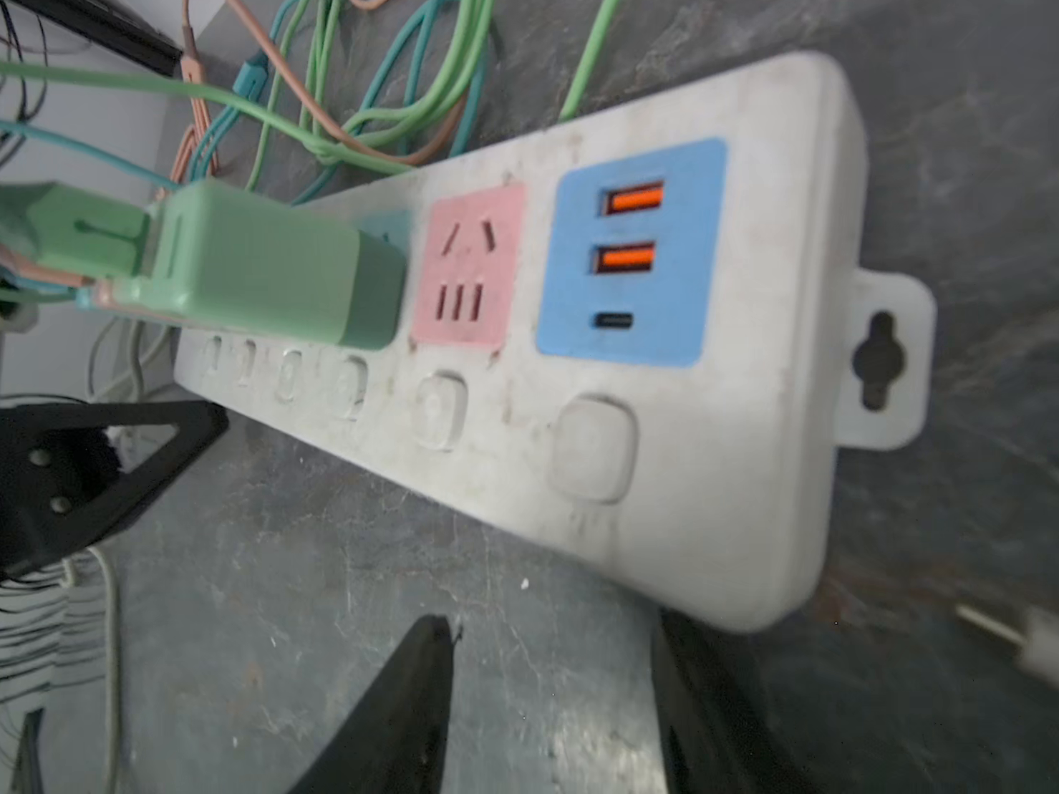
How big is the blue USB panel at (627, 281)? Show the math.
Actual size ≈ 3.4 cm
Edge pixels: (617, 361), (645, 154)
Size in pixels = √((645 − 617)² + (361 − 154)²) = 209 px
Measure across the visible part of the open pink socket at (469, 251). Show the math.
Actual size ≈ 3.4 cm
Edge pixels: (457, 346), (478, 191)
Size in pixels = √((478 − 457)² + (346 − 191)²) = 156 px
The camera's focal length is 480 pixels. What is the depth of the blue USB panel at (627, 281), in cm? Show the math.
Distance = focal length × actual size / size in pixels = 480 × 3.4 / 209 = 7.8 cm
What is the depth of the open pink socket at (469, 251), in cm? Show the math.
Distance = focal length × actual size / size in pixels = 480 × 3.4 / 156 = 10.5 cm
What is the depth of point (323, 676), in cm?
17.6
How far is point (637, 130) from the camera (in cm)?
8.4
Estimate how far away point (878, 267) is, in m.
0.085
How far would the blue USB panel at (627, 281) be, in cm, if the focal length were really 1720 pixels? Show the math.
Distance = focal length × actual size / size in pixels = 1720 × 3.4 / 209 = 28.0 cm
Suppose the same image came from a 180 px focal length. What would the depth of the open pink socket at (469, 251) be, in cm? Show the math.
Distance = focal length × actual size / size in pixels = 180 × 3.4 / 156 = 3.9 cm
